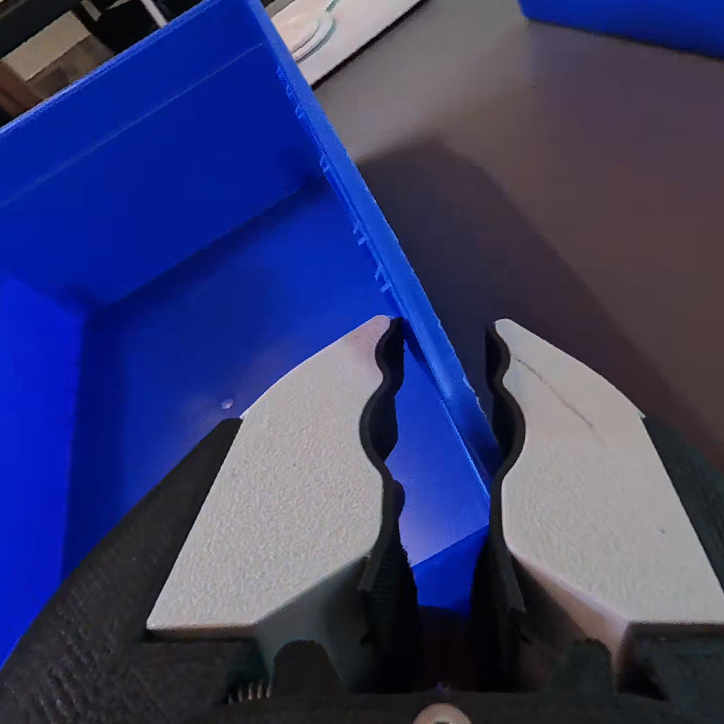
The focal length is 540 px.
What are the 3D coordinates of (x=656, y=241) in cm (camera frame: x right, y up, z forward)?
(12.0, 4.9, 20.3)

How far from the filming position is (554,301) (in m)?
0.21

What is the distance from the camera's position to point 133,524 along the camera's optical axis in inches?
3.19

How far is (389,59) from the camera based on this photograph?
1.285 ft

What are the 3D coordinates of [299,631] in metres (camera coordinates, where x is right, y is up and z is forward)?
(-0.007, -0.032, 0.066)

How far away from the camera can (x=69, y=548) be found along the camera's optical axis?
0.883ft

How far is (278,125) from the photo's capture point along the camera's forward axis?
12.56 inches

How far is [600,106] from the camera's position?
26.1cm

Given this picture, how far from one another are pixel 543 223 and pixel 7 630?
27.2 cm

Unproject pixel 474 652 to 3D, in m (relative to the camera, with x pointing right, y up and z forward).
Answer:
(0.034, -0.083, 0.152)

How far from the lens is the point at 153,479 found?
0.878 ft

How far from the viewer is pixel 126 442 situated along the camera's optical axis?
0.957 ft

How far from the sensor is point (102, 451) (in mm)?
297

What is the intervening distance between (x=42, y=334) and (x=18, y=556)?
0.14 meters
